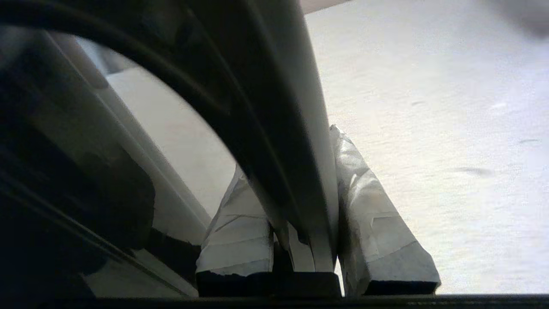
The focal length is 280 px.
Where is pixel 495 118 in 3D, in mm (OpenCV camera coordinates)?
(260, -44, 324)

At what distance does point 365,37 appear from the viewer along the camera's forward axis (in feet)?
1.44

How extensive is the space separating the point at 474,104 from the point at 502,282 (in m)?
0.22

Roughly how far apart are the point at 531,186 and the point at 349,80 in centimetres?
22.5

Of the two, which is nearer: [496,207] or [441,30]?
[496,207]

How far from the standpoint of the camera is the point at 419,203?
0.26 metres

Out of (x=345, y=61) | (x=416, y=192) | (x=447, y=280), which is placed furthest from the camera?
(x=345, y=61)

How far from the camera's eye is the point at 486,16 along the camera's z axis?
46.9 cm

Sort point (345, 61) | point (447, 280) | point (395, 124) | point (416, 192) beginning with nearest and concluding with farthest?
point (447, 280)
point (416, 192)
point (395, 124)
point (345, 61)

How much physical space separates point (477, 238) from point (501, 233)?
24 mm

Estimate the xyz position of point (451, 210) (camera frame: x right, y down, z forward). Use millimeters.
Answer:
(162, 51, 255)

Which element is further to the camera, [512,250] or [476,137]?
[476,137]

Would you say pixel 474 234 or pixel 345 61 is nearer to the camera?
pixel 474 234

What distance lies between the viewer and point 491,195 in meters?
0.26

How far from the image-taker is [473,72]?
378 mm

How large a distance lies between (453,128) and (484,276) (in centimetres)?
16.4

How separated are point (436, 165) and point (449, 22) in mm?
315

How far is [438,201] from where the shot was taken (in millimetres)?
261

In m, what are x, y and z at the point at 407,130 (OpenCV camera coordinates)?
(0.150, -0.029, 0.316)

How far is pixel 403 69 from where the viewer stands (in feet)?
1.26

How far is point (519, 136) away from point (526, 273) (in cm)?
16.1

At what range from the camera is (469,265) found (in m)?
0.23

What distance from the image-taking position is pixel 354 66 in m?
0.39
